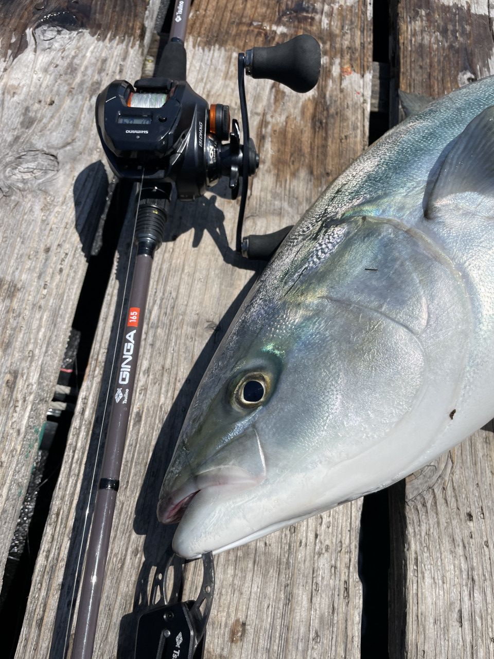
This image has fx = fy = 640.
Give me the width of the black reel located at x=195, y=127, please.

11.5 cm

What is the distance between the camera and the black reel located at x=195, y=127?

32.5 cm

